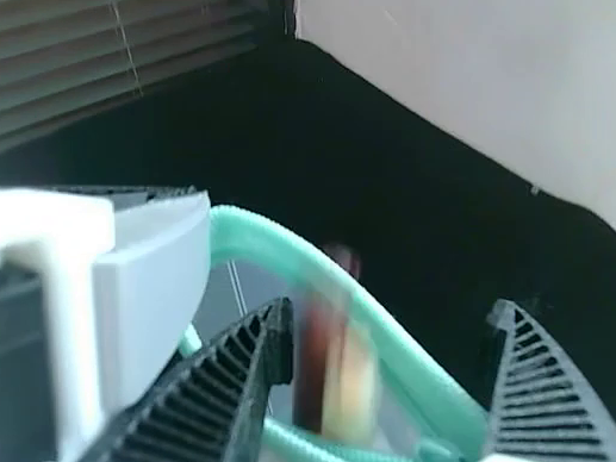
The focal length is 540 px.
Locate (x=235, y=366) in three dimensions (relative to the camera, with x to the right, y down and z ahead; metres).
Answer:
(-0.015, 0.027, 0.109)

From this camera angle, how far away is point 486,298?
386 millimetres

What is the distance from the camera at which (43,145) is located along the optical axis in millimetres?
519

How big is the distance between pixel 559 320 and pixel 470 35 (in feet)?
0.70

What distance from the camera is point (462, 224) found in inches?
16.68

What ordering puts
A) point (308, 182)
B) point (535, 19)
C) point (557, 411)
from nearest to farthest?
point (557, 411)
point (535, 19)
point (308, 182)

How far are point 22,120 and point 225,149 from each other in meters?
0.19

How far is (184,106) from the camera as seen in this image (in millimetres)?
547

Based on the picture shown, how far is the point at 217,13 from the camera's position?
55.8 centimetres

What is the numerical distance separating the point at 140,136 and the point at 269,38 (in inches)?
7.82

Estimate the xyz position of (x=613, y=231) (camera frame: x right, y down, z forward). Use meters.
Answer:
(0.233, 0.000, 0.409)

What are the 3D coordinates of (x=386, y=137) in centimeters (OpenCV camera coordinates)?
(7.3, -8.7, 50.0)

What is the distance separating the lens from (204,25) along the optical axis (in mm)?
557

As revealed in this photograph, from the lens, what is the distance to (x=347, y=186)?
18.13 inches

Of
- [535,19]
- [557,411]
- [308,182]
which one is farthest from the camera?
[308,182]

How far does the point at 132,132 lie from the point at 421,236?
0.964ft

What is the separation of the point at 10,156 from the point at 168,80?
0.17 m

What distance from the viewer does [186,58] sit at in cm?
56.9

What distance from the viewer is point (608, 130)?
0.34 metres

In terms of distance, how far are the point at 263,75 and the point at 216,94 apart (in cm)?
5.8

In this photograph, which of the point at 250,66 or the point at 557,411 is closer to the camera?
the point at 557,411

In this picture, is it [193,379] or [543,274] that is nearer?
[193,379]

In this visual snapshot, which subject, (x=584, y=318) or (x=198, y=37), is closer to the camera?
(x=584, y=318)
